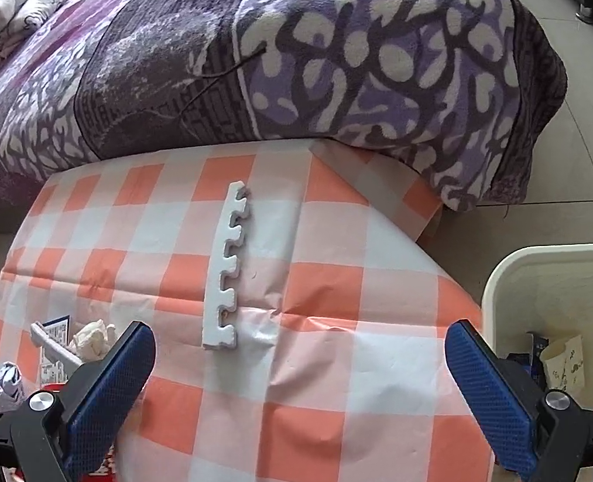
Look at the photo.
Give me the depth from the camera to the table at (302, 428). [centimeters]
It's 21.5 cm away.

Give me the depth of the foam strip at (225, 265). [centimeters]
It's 27.3 cm away.

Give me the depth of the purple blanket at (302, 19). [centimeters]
It's 29.1 cm away.

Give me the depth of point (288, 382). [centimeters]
It's 23.2 cm away.

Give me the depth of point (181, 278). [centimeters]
It's 29.3 cm away.

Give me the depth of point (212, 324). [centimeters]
It's 25.0 cm away.

